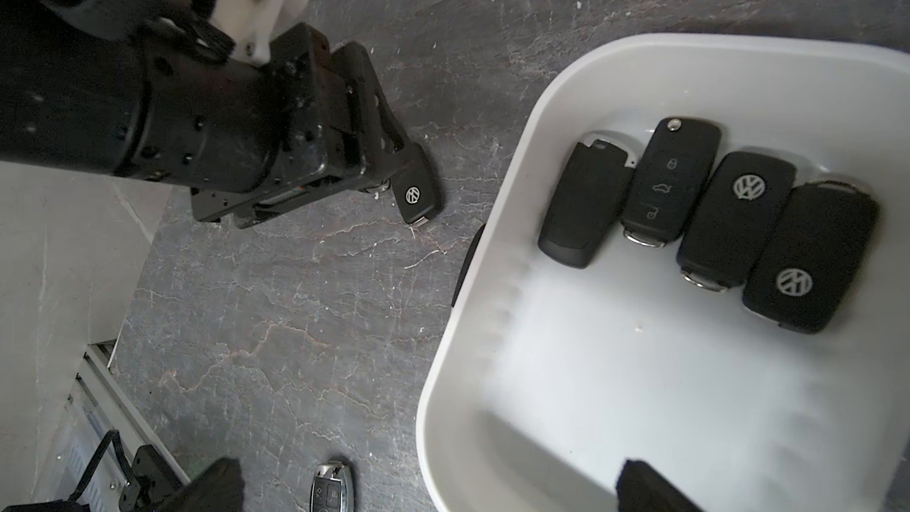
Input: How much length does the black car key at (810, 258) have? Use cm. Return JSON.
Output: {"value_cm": 6.7}
